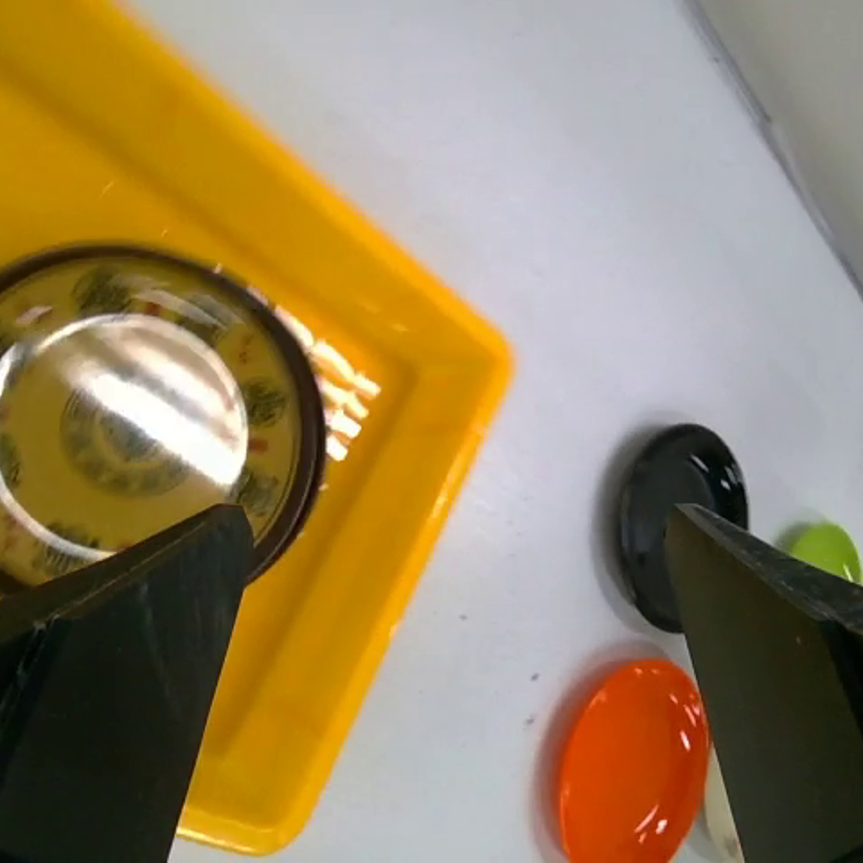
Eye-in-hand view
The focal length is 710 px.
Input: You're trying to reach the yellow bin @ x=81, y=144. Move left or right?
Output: left
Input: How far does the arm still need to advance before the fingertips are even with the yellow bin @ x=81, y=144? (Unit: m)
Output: 0.192
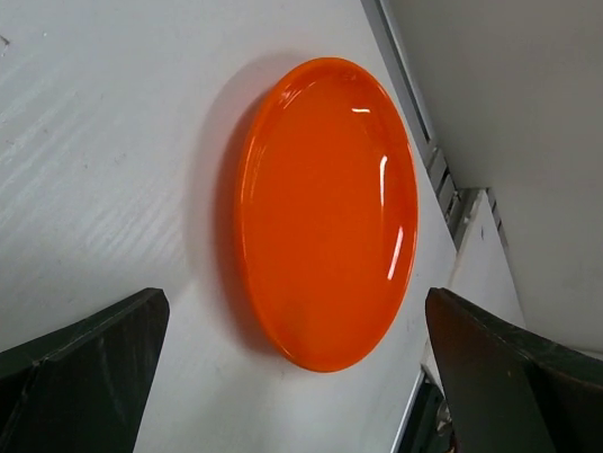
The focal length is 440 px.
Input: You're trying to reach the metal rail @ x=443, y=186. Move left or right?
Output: right
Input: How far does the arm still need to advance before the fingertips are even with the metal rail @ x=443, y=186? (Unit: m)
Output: 0.216
